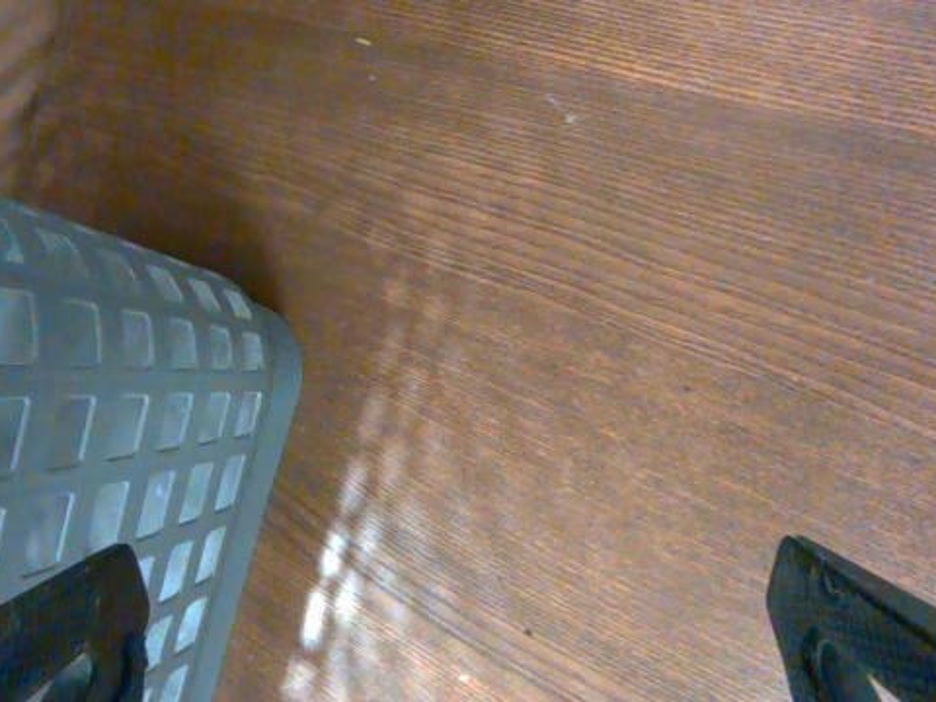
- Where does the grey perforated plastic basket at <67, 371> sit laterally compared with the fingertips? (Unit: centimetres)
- 12.3 centimetres left
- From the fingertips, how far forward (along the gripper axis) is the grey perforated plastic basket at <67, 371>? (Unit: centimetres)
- 10.4 centimetres
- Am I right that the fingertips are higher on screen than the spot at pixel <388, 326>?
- no
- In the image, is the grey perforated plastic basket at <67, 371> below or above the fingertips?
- above
